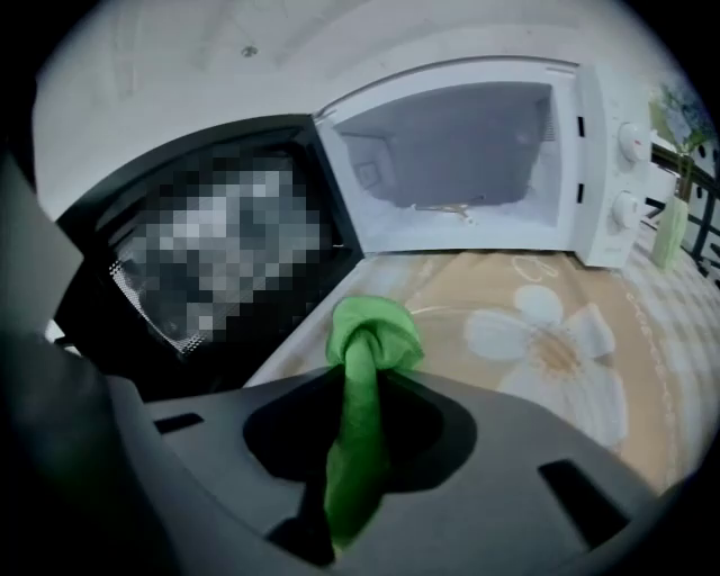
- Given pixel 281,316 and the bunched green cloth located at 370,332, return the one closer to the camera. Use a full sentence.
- Looking at pixel 281,316 and the bunched green cloth located at 370,332, the camera sits closer to the bunched green cloth located at 370,332.
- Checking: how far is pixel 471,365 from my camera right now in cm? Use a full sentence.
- In camera coordinates, pixel 471,365 has a depth of 12.3 cm.
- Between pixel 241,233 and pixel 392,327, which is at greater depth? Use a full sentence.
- Of pixel 241,233 and pixel 392,327, the camera is farther from pixel 241,233.
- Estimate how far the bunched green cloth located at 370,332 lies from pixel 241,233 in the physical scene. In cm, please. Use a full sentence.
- In the real scene, pixel 241,233 and the bunched green cloth located at 370,332 are separated by 17.3 cm, point to point.
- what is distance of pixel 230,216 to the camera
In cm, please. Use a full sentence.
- The z-distance from the camera to pixel 230,216 is 14.7 cm.
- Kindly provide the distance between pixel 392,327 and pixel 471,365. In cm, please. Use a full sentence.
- In the real scene, pixel 392,327 and pixel 471,365 are separated by 8.9 cm, point to point.
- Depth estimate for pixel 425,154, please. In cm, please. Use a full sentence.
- From where the picture was taken, pixel 425,154 is about 32.6 cm away.
